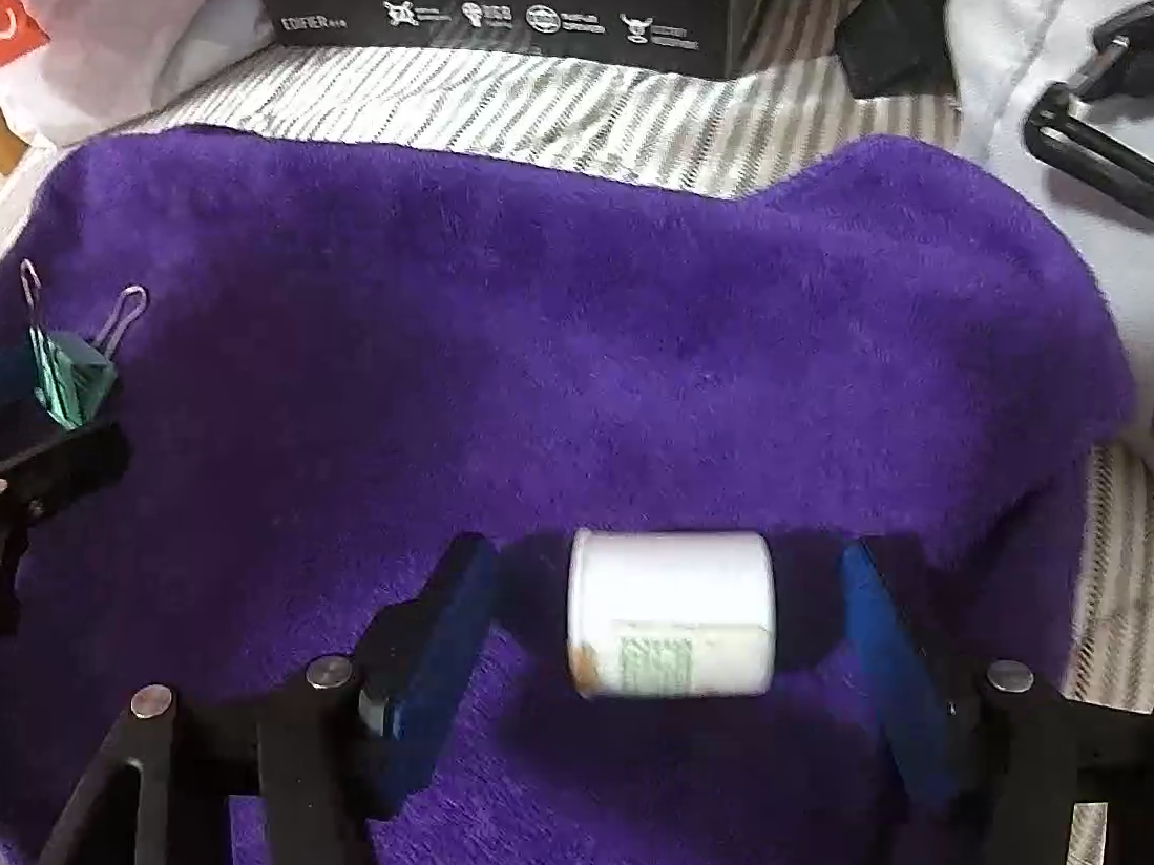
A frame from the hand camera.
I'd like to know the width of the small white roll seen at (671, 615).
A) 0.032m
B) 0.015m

A

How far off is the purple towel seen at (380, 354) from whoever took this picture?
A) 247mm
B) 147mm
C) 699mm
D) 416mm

B

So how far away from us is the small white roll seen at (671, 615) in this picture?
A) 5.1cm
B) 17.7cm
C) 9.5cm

C

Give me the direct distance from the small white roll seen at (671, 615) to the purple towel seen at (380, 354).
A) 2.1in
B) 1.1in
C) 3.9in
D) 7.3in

C

